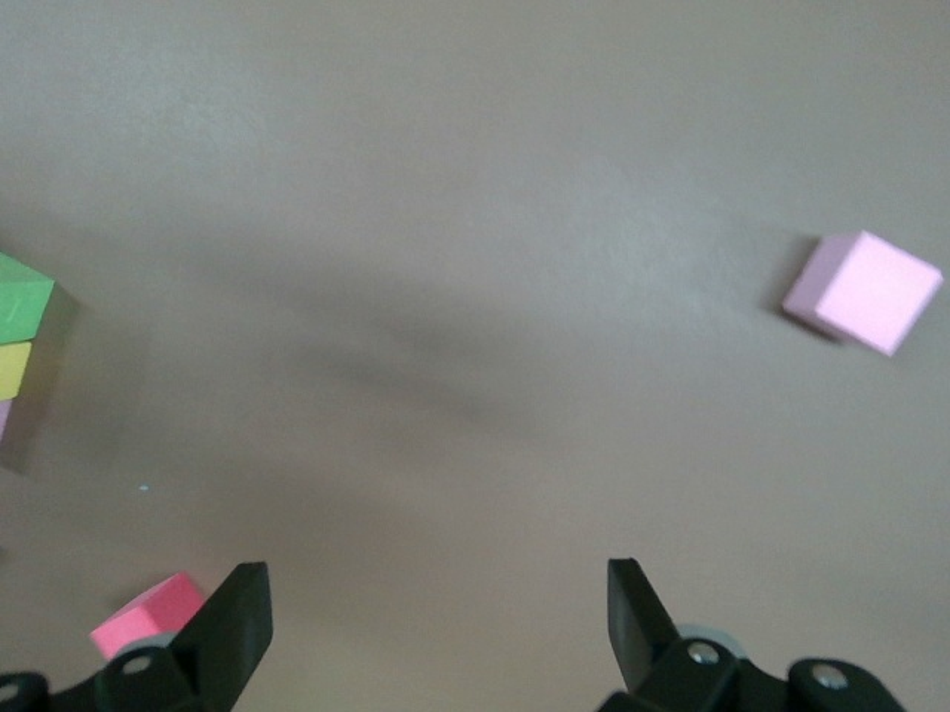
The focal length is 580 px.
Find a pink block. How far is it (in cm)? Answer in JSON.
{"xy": [863, 289], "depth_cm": 38.7}
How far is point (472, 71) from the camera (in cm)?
45.4
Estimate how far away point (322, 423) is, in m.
0.51
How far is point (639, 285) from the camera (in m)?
0.46
